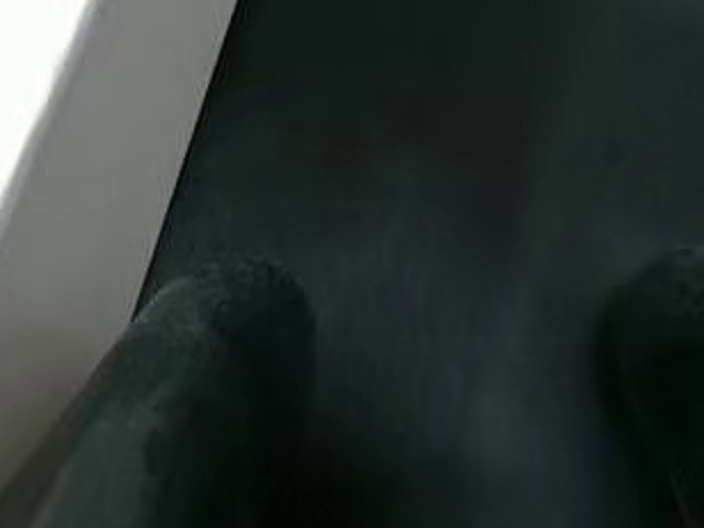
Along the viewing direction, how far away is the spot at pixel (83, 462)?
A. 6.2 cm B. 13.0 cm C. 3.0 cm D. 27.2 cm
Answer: A
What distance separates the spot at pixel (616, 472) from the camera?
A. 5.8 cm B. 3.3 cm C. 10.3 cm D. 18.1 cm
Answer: C
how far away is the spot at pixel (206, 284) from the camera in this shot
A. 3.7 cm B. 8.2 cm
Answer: B
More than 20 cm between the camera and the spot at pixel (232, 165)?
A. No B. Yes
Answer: A
